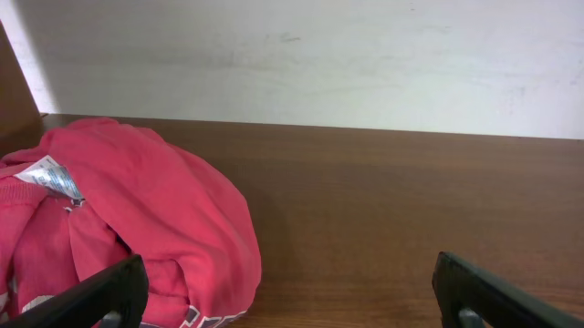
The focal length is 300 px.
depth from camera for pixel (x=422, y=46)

About 53.1cm.

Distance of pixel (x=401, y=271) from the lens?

About 30.4cm.

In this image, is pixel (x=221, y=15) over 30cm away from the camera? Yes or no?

Yes.

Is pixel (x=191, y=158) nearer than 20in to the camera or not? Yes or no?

Yes.

